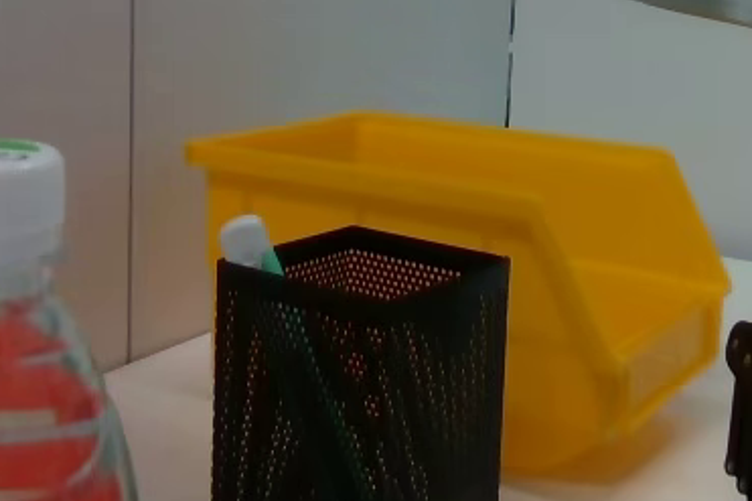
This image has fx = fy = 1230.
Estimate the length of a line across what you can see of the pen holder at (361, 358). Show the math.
Actual size ≈ 9.6 cm
Edge pixels: (216, 401), (501, 409)
Size in pixels = √((501 - 216)² + (409 - 401)²) = 285 px
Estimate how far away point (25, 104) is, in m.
0.541
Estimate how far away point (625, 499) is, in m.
0.488
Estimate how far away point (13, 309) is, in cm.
20.9
